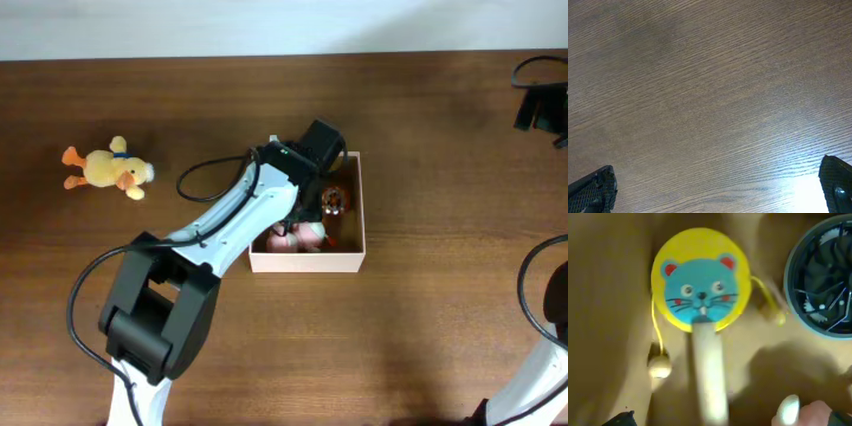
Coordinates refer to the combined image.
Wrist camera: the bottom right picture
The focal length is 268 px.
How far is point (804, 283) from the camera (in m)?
0.12
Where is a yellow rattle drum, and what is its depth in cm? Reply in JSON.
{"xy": [698, 280], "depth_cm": 13.2}
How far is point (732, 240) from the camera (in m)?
0.14
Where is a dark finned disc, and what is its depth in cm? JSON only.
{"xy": [847, 275], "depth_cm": 11.4}
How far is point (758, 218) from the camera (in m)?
0.13
